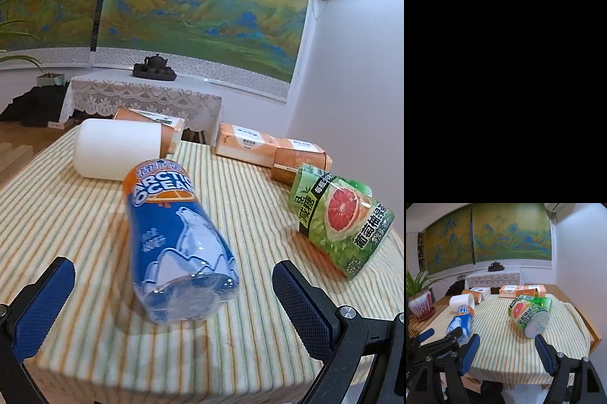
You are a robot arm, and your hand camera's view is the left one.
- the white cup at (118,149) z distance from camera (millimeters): 253
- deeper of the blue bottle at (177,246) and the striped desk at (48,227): striped desk
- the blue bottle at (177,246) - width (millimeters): 58
